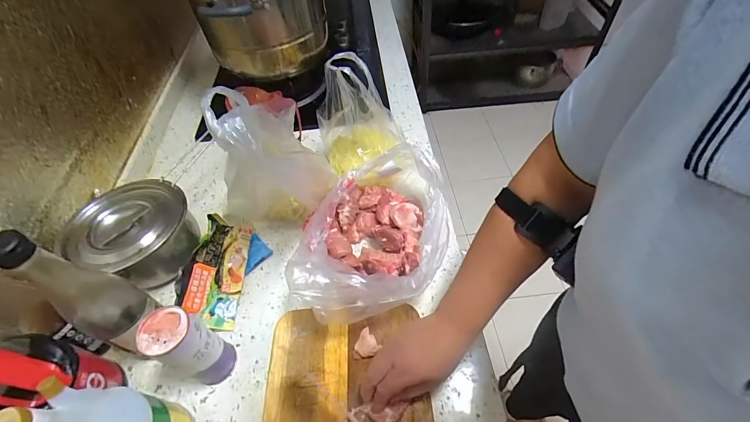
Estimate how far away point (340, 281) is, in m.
0.445
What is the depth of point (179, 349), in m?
0.394
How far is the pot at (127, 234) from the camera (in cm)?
53.4
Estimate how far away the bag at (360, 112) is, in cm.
60.0
